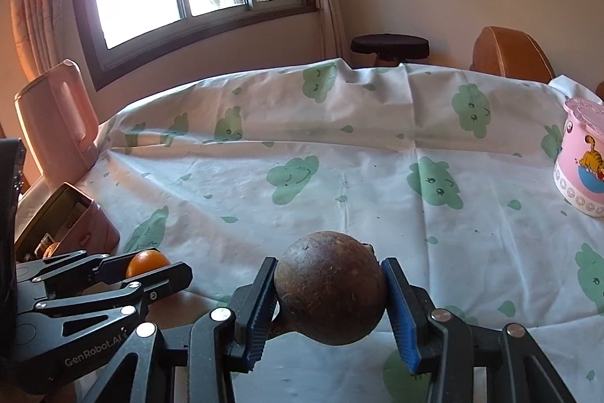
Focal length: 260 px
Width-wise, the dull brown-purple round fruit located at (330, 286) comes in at 4.3 cm.
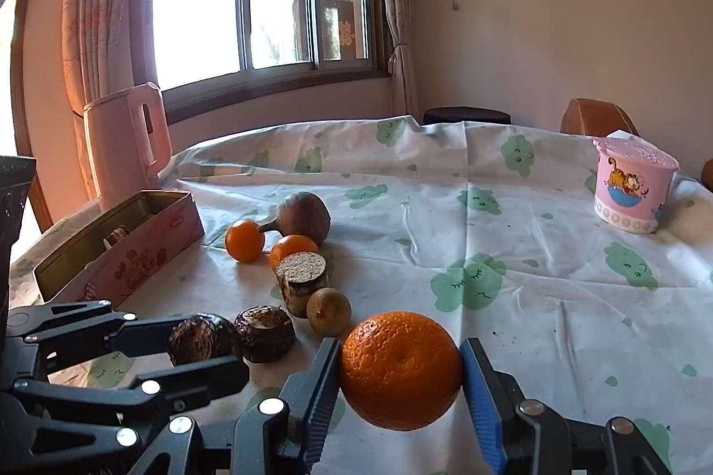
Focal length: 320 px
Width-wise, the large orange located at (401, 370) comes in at 4.2 cm.
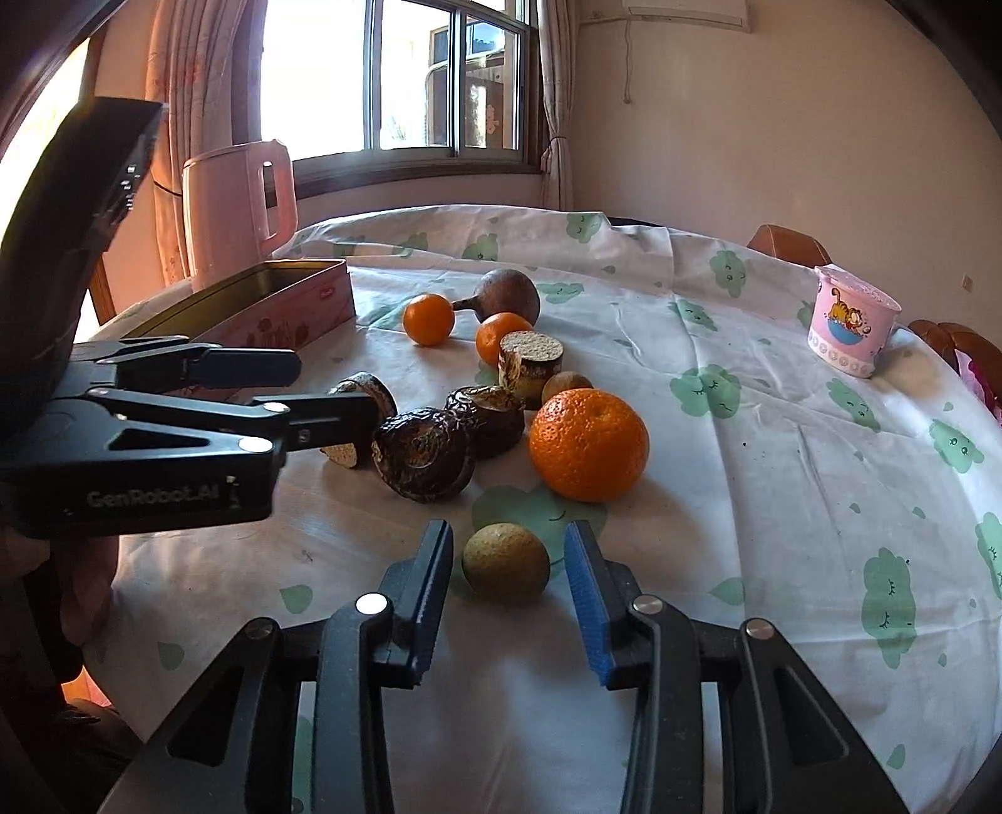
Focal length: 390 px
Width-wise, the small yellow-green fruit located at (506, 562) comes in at 2.6 cm.
